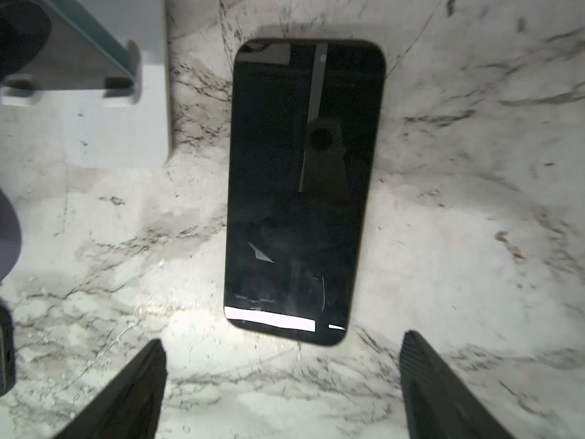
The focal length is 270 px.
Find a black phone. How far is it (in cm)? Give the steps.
Position in the image: (306, 89)
Endpoints: (271, 333), (313, 40)
Apparent span = √((313 − 271)² + (333 − 40)²) = 296 px
Actual span ≈ 14.5 cm
Depth = focal length × actual span / apparent span = 270 × 14.5 / 296 = 13.2 cm
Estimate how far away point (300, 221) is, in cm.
14.4
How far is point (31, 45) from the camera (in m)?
0.09
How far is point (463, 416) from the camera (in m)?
0.06
